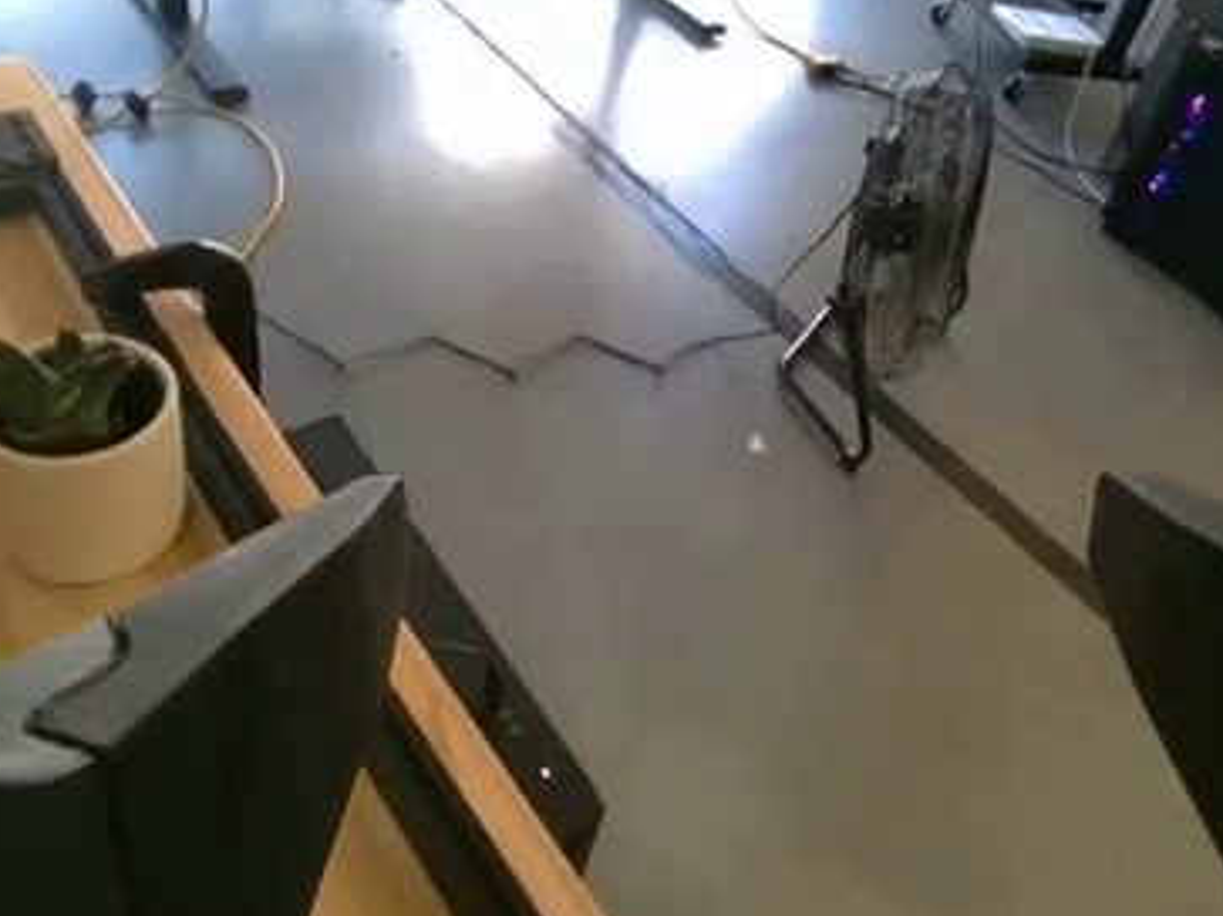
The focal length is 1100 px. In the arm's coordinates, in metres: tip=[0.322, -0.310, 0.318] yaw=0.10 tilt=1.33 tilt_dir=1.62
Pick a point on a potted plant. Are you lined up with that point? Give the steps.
Potted plant: pixel (75, 432)
Spot straight below the gripper: below the image
Gap right in the image: about -0.202 m
Gap up in the image: about 0.244 m
Image right, in the arm's axes = (cos(yaw), sin(yaw)) = (cos(0.10), sin(0.10)) = (0.995, 0.100)
Image up, in the arm's axes = (-sin(yaw), cos(yaw)) = (-0.100, 0.995)
Move = gap right * image right + gap up * image up = -0.202 * (0.995, 0.100) + 0.244 * (-0.100, 0.995) = (-0.225, 0.223) m
New position = tip + move = (0.322, -0.310) + (-0.225, 0.223) = (0.097, -0.087) m
Length of the move = sqrt((-0.225)^2 + 0.223^2) = 0.317 m
Lined up (within 0.02 m)? 0.317 >= 0.02, so no
